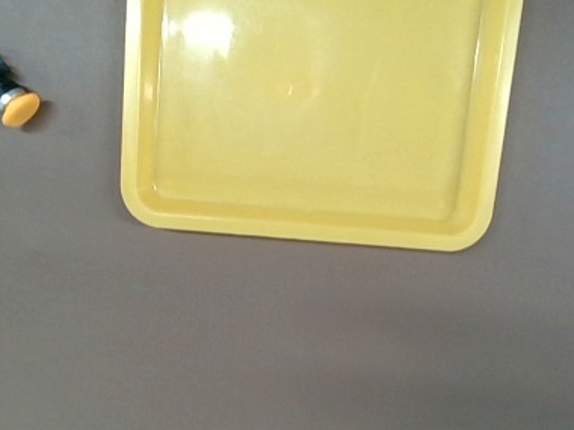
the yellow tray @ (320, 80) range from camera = 54 cm
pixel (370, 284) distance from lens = 56 cm
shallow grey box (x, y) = not found
